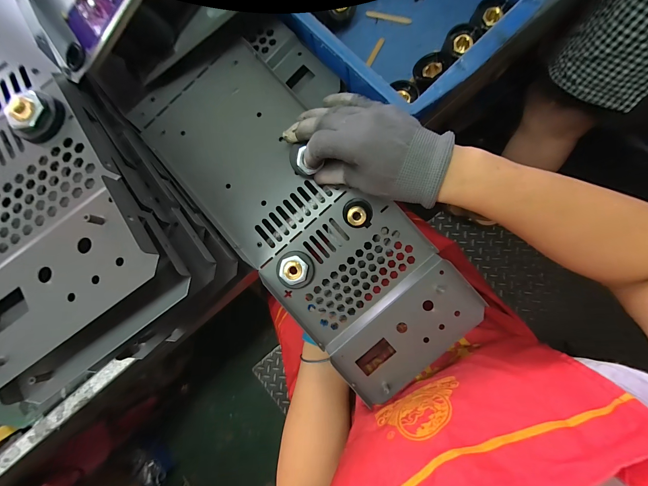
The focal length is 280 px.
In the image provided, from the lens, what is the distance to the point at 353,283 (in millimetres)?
295

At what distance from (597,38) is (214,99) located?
527mm

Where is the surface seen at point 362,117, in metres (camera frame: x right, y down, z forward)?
(0.031, -0.101, 0.228)

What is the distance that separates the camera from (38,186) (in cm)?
21.2

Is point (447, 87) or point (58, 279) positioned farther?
point (447, 87)

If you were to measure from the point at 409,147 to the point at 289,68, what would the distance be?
7.07 inches

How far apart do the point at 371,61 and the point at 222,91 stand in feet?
0.574

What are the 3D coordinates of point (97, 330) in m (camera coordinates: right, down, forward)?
(-0.171, 0.066, 0.215)

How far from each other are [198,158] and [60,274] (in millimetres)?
168

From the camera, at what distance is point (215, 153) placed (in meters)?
0.310

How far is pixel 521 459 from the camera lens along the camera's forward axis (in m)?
0.181

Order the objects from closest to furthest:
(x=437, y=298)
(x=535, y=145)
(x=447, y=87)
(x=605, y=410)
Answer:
(x=605, y=410) → (x=447, y=87) → (x=437, y=298) → (x=535, y=145)

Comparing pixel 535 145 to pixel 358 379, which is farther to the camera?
pixel 535 145

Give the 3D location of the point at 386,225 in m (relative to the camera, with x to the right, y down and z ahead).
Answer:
(0.064, -0.018, 0.292)

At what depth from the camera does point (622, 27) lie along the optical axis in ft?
1.213

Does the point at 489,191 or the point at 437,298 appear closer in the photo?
the point at 489,191

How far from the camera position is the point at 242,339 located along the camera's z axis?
1121mm

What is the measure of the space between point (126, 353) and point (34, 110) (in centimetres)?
22.3

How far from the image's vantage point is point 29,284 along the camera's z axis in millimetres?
193

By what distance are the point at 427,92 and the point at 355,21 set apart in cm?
17.0

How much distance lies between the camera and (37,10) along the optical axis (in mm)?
289

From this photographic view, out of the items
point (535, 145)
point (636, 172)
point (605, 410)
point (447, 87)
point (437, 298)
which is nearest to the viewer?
point (605, 410)

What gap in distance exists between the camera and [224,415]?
3.755ft
